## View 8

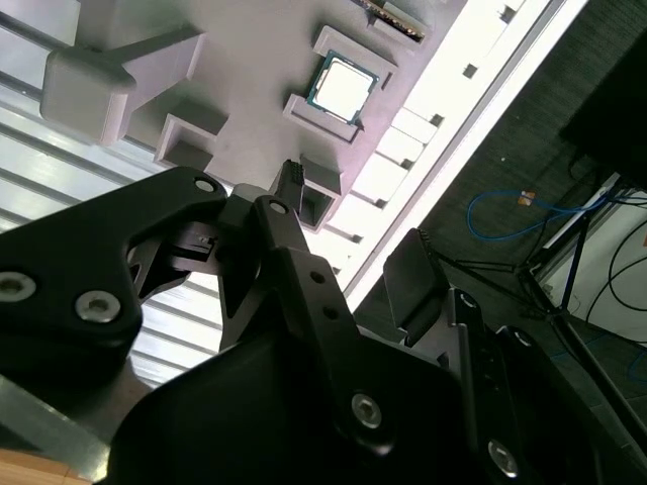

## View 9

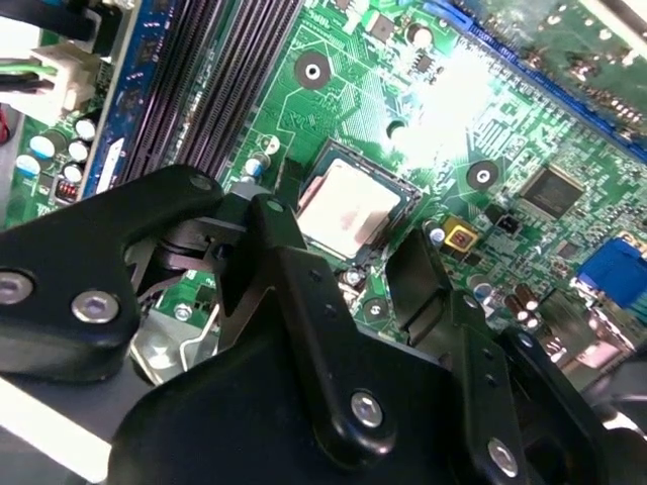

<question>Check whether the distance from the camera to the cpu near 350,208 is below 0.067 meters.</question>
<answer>no</answer>
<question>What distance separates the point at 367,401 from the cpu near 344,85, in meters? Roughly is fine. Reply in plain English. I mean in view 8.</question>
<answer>It comes to 0.24 meters.</answer>
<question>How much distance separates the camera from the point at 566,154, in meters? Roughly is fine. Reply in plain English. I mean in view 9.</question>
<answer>It's roughly 0.15 meters from the lens.</answer>
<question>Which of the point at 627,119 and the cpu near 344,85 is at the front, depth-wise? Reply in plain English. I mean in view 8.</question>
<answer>The cpu near 344,85 is closest.</answer>
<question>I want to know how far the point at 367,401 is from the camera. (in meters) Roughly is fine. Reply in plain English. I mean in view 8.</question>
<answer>The camera is 0.07 meters from the point at 367,401.</answer>
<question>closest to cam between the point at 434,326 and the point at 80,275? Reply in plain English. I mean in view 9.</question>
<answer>The point at 80,275.</answer>
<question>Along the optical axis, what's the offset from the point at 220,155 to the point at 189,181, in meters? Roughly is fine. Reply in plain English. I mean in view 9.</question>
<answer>Approximately -0.04 meters.</answer>
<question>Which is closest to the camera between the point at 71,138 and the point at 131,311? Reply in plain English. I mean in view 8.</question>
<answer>Closer: the point at 131,311</answer>
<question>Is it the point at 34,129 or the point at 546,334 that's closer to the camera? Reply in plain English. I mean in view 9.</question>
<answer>The point at 34,129, it seems.</answer>
